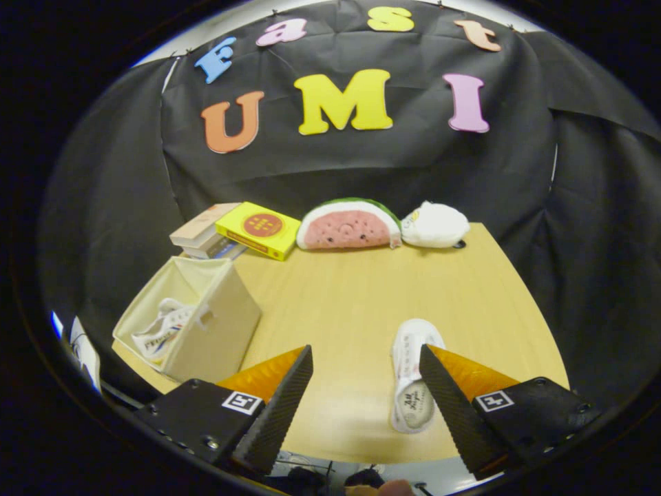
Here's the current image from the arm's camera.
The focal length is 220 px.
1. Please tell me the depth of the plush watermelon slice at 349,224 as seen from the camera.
59.9 cm.
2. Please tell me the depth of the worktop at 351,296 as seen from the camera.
48.2 cm.
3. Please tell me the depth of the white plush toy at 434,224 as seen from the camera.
53.9 cm.
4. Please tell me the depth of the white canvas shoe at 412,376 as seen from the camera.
21.3 cm.
